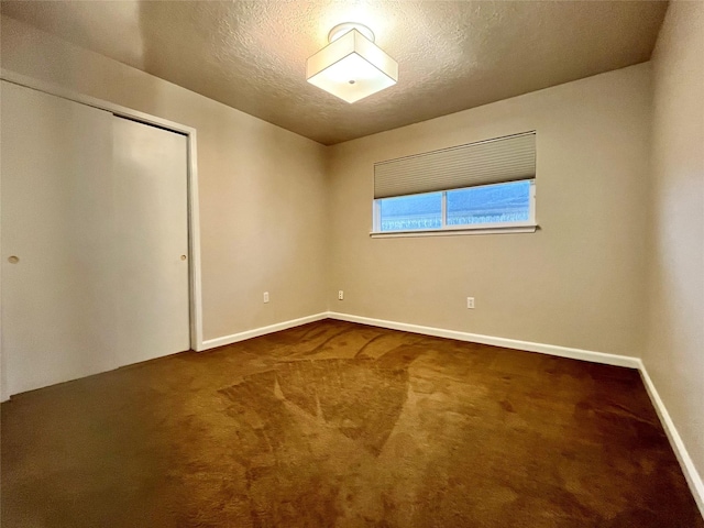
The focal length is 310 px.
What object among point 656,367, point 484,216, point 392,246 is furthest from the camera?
point 392,246

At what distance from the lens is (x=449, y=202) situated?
349 cm

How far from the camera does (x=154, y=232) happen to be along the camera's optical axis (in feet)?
9.04

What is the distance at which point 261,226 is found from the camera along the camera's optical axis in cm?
357

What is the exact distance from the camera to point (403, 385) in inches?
88.1

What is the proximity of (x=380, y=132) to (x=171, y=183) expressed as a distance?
2.42 metres

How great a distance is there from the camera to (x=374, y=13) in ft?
6.29

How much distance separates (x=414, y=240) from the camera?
12.1ft

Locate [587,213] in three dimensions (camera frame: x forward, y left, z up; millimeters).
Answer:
(2672, -2012, 427)

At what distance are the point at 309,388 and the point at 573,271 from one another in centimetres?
244

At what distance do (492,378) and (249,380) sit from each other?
5.96 ft

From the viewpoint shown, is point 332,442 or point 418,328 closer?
point 332,442

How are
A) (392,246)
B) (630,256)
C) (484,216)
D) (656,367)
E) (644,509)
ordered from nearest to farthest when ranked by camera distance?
(644,509) → (656,367) → (630,256) → (484,216) → (392,246)

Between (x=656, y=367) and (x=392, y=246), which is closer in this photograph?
(x=656, y=367)

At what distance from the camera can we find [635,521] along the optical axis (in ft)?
3.64

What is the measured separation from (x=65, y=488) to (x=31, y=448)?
1.59 feet

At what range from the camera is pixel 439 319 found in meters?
3.51

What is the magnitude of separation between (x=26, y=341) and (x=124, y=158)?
4.89 ft

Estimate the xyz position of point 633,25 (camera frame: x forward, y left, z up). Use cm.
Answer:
(202, -181, 154)

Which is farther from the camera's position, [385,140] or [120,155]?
[385,140]

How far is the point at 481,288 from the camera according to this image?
3230mm

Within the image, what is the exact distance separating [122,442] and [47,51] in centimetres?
260

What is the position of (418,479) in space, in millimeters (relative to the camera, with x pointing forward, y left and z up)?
(1315, -279, -903)
